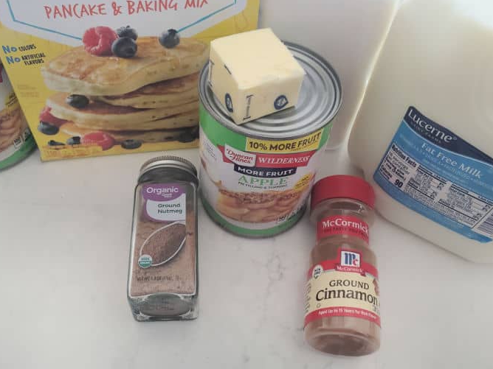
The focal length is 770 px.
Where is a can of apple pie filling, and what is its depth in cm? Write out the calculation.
Pixel: (266, 154)
Opposite edges: (220, 225), (325, 61)
Size in the image = √((325 − 220)² + (225 − 61)²) = 195 px
Actual size ≈ 11.0 cm
Depth = focal length × actual size ÷ size in the image = 770 × 11.0 ÷ 195 = 43.4 cm
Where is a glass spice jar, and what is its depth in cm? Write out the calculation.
Pixel: (342, 269)
Opposite edges: (341, 175), (344, 353)
Size in the image = √((344 − 341)² + (353 − 175)²) = 178 px
Actual size ≈ 10.2 cm
Depth = focal length × actual size ÷ size in the image = 770 × 10.2 ÷ 178 = 44.1 cm
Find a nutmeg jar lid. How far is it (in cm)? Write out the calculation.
Pixel: (170, 163)
Opposite edges: (142, 164), (195, 166)
Size in the image = √((195 − 142)² + (166 − 164)²) = 53 px
Actual size ≈ 3.2 cm
Depth = focal length × actual size ÷ size in the image = 770 × 3.2 ÷ 53 = 46.5 cm
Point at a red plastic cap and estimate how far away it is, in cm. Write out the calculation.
Pixel: (342, 190)
Opposite edges: (312, 190), (373, 190)
Size in the image = 373 − 312 = 61 px
Actual size ≈ 3.7 cm
Depth = focal length × actual size ÷ size in the image = 770 × 3.7 ÷ 61 = 46.7 cm
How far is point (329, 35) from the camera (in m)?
0.46
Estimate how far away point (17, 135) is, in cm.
50.8
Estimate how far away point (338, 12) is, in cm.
44.4
